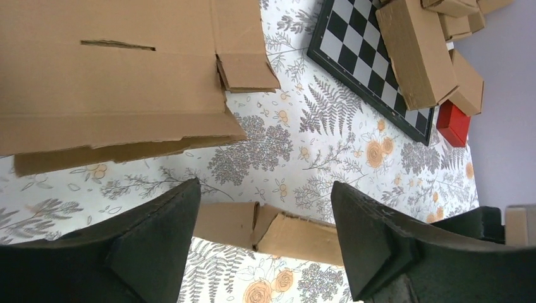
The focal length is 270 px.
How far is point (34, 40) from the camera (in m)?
0.209
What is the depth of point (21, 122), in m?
0.193
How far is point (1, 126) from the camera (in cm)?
18.5
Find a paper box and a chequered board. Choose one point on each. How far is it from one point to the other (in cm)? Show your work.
Paper box: at (468, 96), depth ≈ 54.9 cm
Chequered board: at (347, 47), depth ≈ 40.5 cm
Difference across the image ≈ 29.2 cm
Depth difference = 54.9 - 40.5 = 14.4 cm
Total distance = sqrt(difference across the image^2 + depth difference^2) = sqrt(29.2^2 + 14.4^2) = 32.6 cm
